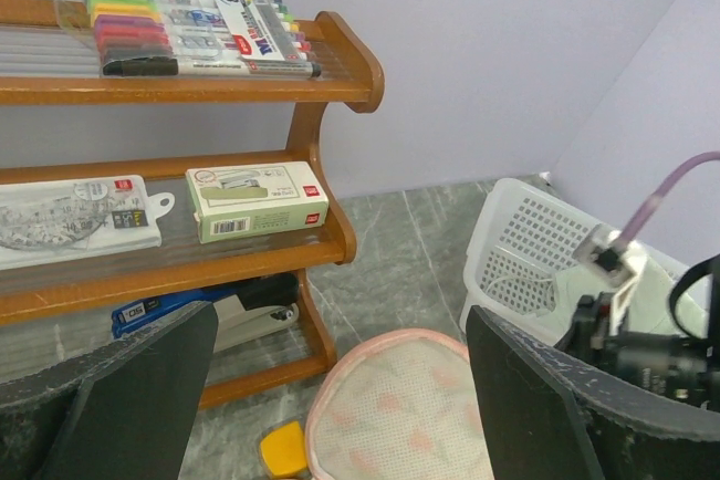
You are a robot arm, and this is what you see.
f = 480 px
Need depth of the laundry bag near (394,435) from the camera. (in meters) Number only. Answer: 0.460
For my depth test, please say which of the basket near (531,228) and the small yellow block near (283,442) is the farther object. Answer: basket
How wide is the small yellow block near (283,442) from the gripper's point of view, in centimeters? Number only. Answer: 3.9
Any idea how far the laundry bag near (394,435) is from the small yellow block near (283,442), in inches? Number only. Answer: 4.2
